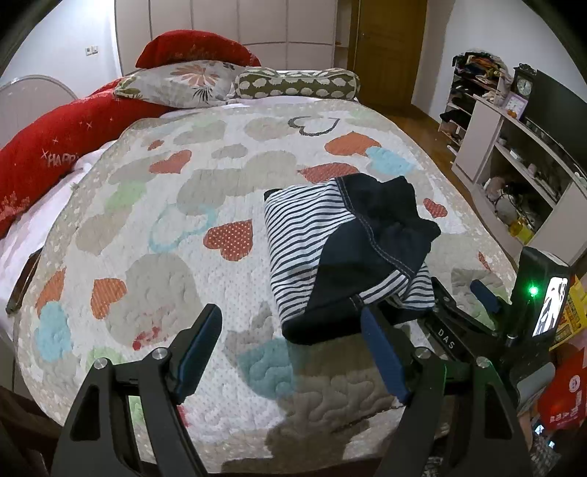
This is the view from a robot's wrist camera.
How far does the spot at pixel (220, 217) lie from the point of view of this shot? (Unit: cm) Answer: Somewhere near 27.5 centimetres.
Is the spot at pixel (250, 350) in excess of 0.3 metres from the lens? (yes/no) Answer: no
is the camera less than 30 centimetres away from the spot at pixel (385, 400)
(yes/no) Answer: yes
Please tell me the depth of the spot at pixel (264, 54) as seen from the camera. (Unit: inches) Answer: Estimated at 58.5 inches.
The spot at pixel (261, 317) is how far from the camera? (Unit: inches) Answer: Depth: 7.7 inches.
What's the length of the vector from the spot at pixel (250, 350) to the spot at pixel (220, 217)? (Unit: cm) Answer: I get 17.0 centimetres.
